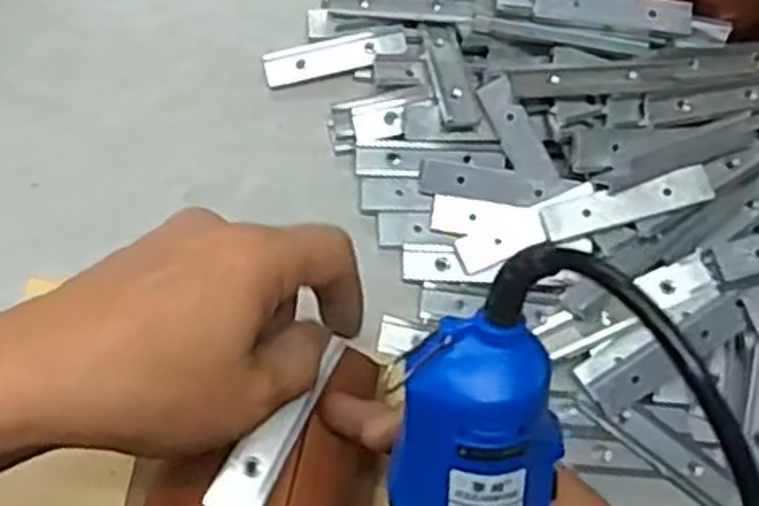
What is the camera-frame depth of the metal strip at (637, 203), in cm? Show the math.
Edges: (544, 226), (710, 181)
Real size across the line of sight ≈ 8.4 cm
Apparent size = √((710 − 544)² + (226 − 181)²) = 172 px
Focal length ≈ 910 px
Depth = focal length × real size / apparent size = 910 × 8.4 / 172 = 44.4 cm
